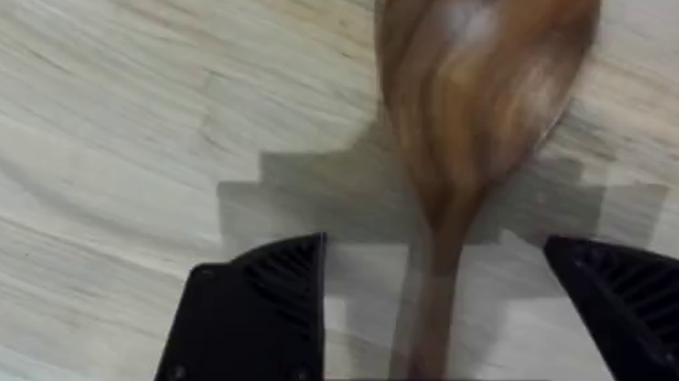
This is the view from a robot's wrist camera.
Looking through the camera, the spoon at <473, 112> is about 166 mm away.
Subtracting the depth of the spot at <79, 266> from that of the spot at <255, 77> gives -33 mm.
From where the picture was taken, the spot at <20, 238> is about 203 mm away.
